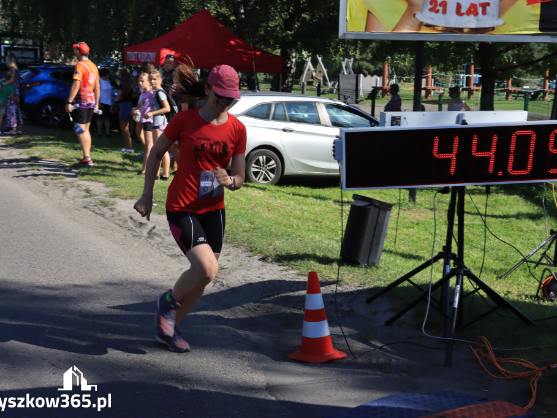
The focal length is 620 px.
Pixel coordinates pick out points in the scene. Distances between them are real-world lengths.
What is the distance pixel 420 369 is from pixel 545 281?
2.53 m

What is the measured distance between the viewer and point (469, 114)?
495cm

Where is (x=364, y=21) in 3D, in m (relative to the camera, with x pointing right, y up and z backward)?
(1.30, 2.82, -9.27)

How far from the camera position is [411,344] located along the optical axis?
494cm

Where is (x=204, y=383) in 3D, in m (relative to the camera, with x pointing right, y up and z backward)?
(-0.49, -1.17, -4.16)

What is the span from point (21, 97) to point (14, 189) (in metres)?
9.02

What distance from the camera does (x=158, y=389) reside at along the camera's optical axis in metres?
4.00

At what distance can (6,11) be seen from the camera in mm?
21688

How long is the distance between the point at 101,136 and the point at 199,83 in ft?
42.2

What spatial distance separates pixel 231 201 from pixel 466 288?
4347 millimetres

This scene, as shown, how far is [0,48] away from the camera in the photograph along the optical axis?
110ft

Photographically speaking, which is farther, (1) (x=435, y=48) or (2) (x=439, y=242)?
(1) (x=435, y=48)

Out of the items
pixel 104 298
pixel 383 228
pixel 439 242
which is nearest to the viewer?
pixel 104 298

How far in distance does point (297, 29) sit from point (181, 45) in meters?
4.90

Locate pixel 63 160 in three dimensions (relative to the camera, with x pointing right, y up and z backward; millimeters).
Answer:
(-4359, 975, -12595)

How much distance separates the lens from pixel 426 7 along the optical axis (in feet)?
30.5

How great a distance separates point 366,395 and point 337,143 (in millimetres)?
1779

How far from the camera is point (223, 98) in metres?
4.34

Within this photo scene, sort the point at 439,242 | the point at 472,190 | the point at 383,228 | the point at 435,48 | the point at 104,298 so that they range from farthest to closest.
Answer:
the point at 435,48, the point at 472,190, the point at 439,242, the point at 383,228, the point at 104,298

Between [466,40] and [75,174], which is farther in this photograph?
[75,174]

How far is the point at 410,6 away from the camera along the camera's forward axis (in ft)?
30.4

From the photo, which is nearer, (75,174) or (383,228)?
(383,228)

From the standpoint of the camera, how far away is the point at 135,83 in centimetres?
1622
